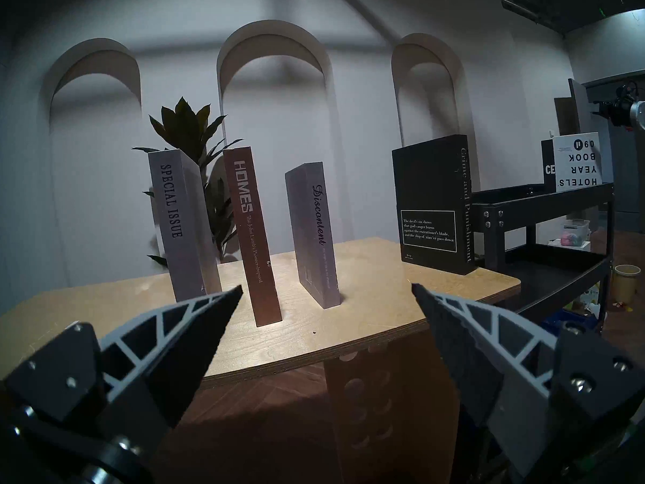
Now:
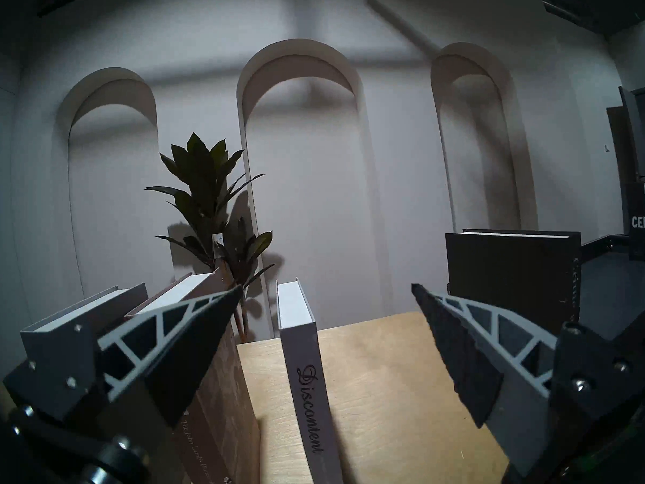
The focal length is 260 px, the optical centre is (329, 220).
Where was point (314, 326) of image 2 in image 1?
[321, 163]
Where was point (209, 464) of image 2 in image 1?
[259, 248]
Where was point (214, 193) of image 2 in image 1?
[197, 154]
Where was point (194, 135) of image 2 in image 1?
[182, 99]
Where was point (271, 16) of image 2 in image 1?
out of view
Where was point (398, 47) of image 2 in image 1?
[364, 33]
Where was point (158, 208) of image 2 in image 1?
[138, 172]
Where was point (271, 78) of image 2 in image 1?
[247, 55]
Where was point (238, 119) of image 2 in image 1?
[217, 90]
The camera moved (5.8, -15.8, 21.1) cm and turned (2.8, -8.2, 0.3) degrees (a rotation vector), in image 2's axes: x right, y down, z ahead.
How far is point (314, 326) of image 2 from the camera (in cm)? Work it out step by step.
Same point in image 1: (321, 163)
Lens distortion: small
Without the rotation = (321, 163) rotated by (-2.8, 8.2, -0.3) degrees = (358, 176)
Parallax in y = 176 − 326 = -150 px
Pixels from centre = 176 − 220 = -44 px
Depth = (focal length × move down − pixels from centre × move ahead) ÷ parallax = (260 × (-15.8) − (-44) × 21.1) ÷ (-150) = (-4108 − (-928.4)) ÷ (-150) = -3179.6 ÷ (-150) = 21.2 cm
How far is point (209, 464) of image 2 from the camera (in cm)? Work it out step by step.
Same point in image 1: (259, 248)
Lens distortion: too large to triangulate
Depth ≈ 19.0 cm
